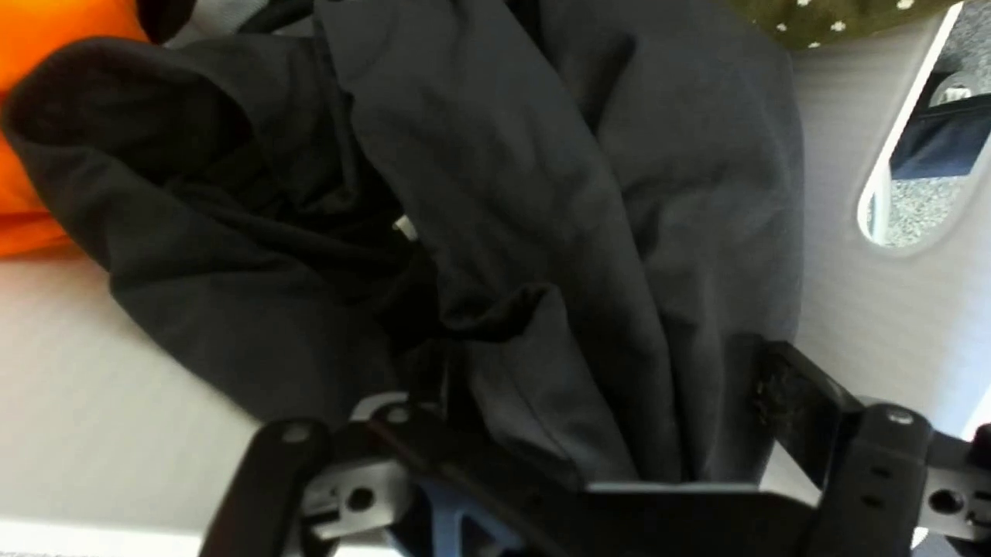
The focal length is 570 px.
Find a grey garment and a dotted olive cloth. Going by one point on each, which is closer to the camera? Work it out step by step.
Grey garment: pixel (576, 138), depth ~ 14.5 cm
Dotted olive cloth: pixel (807, 24), depth ~ 19.2 cm
Compare the depths: 14.5 < 19.2
Closer: grey garment
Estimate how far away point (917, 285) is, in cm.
16.7
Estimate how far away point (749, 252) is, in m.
0.15
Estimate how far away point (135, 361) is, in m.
0.15
